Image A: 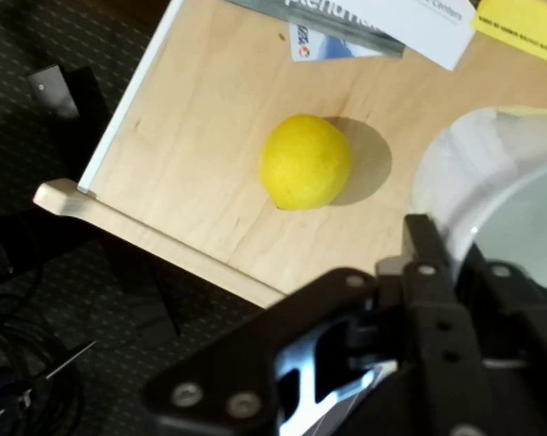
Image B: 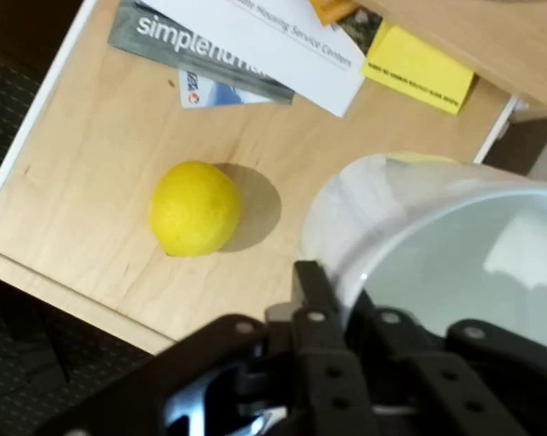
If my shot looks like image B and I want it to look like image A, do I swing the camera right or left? left
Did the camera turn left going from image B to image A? yes
